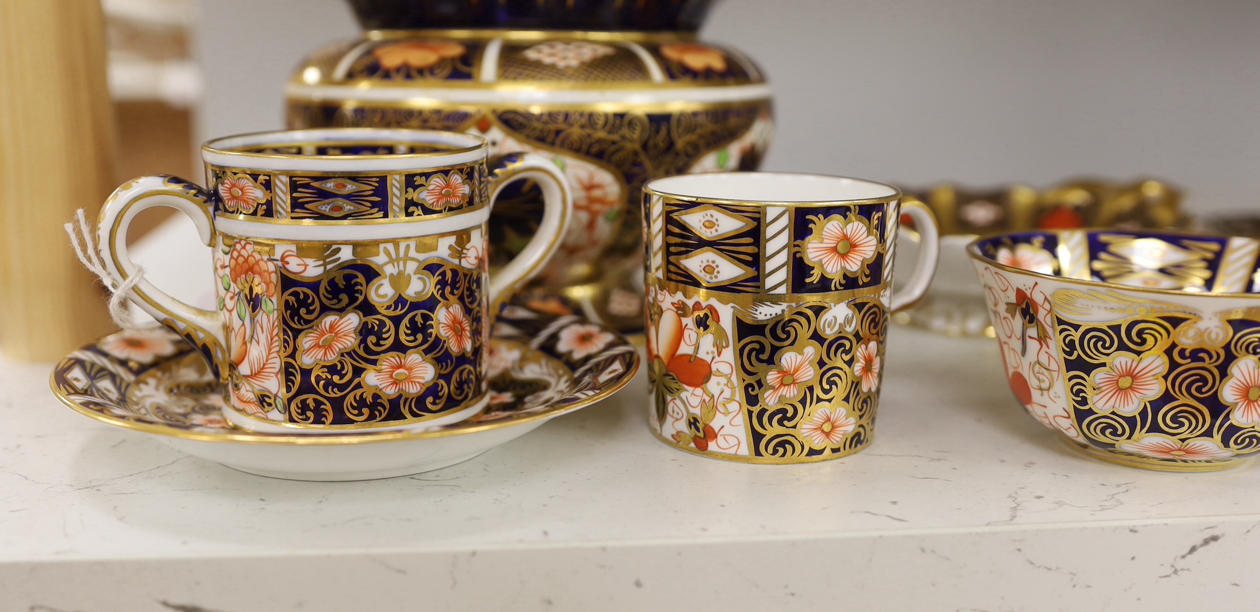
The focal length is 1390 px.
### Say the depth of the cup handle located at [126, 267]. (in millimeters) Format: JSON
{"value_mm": 304}

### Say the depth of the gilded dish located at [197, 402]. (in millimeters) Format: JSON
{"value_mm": 336}

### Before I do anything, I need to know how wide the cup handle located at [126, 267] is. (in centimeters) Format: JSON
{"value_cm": 2.5}

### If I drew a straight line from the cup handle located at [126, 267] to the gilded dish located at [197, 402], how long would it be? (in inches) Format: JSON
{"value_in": 1.8}

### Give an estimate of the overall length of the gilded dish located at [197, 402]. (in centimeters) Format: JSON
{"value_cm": 13.0}

